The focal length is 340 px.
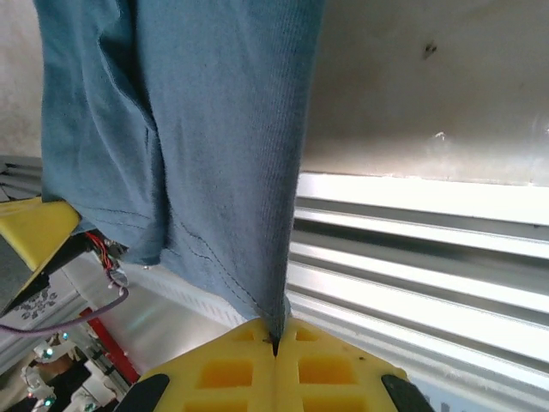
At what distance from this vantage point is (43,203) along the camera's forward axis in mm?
197

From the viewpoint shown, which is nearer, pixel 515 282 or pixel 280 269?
pixel 280 269

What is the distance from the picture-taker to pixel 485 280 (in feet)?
0.456

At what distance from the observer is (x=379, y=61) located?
11.8cm

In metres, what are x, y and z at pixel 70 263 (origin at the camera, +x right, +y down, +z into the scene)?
(-0.376, 0.100, 0.616)

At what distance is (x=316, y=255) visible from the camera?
0.640ft

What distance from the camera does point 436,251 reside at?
147 millimetres

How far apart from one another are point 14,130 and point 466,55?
464mm

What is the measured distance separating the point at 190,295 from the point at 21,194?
39.8cm

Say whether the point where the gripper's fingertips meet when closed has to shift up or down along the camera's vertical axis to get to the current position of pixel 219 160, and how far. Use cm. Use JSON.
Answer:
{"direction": "up", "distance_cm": 5.4}

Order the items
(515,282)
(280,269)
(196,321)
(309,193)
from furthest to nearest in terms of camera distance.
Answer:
(196,321)
(309,193)
(515,282)
(280,269)

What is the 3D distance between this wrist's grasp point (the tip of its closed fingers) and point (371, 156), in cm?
8.4

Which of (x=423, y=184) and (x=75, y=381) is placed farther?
(x=75, y=381)

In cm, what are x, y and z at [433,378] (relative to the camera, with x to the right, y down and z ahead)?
(9.2, 9.8, 19.4)

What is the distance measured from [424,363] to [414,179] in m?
0.119

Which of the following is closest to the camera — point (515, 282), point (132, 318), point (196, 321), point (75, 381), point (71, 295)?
point (515, 282)

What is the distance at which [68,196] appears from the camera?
0.663 feet

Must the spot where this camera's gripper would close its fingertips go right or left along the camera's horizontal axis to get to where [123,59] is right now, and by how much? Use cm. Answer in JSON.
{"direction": "left", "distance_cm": 7.7}

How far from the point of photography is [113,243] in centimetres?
37.4

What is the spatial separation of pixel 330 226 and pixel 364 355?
0.362 ft

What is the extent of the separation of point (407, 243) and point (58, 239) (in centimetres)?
19.2

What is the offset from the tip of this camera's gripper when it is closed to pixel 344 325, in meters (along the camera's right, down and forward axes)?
(0.044, 0.039, 0.122)

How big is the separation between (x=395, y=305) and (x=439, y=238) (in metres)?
0.053

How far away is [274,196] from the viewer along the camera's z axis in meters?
0.104

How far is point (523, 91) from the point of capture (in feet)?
0.324

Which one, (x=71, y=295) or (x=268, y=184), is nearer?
(x=268, y=184)

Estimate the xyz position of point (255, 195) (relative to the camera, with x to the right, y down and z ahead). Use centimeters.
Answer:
(-0.6, -0.5, 11.1)
